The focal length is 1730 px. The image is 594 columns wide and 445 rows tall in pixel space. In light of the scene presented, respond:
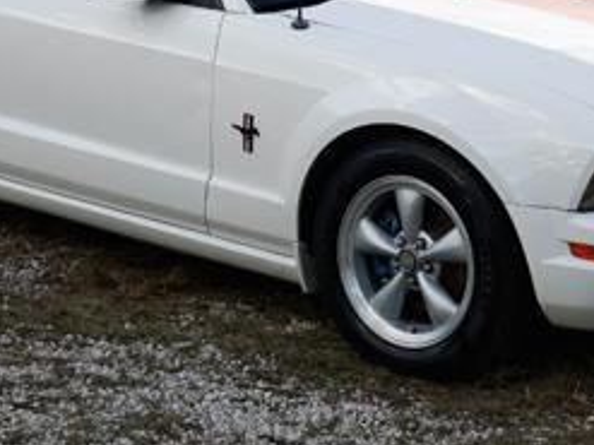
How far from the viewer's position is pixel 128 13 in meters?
5.44

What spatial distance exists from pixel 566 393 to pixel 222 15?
153 centimetres

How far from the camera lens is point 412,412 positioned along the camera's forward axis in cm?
467

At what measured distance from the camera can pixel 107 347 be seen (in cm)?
518

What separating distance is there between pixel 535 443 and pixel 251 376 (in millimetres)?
897

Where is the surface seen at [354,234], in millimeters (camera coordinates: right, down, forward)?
(164, 34, 4927)

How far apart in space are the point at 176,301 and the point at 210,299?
4.4 inches

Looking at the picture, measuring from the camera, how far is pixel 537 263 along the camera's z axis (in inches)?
179

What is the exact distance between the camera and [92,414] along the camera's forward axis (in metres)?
4.67

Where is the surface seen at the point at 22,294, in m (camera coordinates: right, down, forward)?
(-0.89, 0.23, 5.67)

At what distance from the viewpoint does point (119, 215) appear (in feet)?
18.3

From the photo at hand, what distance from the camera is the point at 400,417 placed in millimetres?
4637

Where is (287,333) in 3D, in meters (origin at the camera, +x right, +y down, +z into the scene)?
(-0.03, 0.34, 5.29)

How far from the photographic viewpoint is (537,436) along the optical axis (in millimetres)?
4502

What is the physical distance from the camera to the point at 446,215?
477cm
